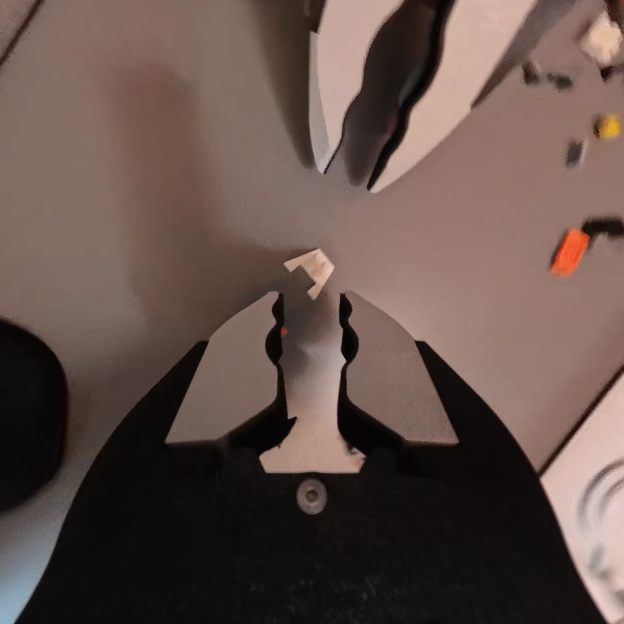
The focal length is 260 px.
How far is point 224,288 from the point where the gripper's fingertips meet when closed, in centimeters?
6.4

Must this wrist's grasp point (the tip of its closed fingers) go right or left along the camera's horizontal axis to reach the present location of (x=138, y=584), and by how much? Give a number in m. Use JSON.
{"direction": "left", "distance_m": 0.026}

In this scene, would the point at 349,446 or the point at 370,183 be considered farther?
the point at 349,446

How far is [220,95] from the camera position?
156 mm

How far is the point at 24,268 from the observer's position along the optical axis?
159 millimetres

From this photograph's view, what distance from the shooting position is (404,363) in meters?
0.084

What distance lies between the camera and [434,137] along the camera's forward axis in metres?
0.126

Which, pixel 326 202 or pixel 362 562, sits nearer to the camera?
pixel 362 562

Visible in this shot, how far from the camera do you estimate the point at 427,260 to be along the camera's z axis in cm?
18.3

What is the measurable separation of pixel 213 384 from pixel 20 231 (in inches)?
7.03

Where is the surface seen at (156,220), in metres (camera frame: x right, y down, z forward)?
(-0.097, -0.057, 0.163)

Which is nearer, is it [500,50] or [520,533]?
[520,533]

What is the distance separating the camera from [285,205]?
6.64 inches

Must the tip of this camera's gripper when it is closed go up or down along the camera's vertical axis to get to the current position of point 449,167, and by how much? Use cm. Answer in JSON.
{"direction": "up", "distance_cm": 8.8}

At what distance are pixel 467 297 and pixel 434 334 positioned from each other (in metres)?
0.035

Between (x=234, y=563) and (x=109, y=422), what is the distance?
0.188 meters

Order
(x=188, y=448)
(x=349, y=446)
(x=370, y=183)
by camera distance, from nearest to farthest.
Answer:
(x=188, y=448)
(x=370, y=183)
(x=349, y=446)

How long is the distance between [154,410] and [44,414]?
15.3 cm

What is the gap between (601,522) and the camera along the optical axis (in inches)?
8.56

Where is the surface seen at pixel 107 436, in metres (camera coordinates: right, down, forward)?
(-0.139, 0.085, 0.178)

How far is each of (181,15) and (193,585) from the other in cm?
24.2

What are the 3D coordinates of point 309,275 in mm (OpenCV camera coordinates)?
(-2, -24, 177)

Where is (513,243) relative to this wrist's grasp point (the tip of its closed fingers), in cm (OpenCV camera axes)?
(14.4, -4.1, 4.2)

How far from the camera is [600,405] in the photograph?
209 mm

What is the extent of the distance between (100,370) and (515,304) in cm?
29.4

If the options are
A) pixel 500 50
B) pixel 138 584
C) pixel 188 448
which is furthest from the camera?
pixel 500 50

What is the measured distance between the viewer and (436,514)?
1.85 inches
